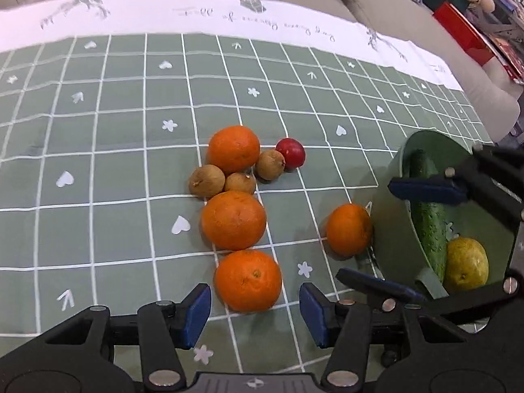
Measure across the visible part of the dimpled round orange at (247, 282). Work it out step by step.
Physical size ≈ 4.2 cm
Endpoints: (244, 250), (250, 312)
Size in the image = √((250 - 244)² + (312 - 250)²) = 62 px
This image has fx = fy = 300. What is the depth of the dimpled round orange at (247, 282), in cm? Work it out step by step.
Depth = focal length × physical size / size in the image = 300 × 4.2 / 62 = 20.3 cm
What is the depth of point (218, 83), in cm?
30.9
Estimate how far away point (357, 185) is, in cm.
30.4
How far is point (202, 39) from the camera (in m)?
0.342
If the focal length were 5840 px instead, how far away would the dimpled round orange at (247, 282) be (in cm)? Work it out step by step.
Depth = focal length × physical size / size in the image = 5840 × 4.2 / 62 = 395.6 cm
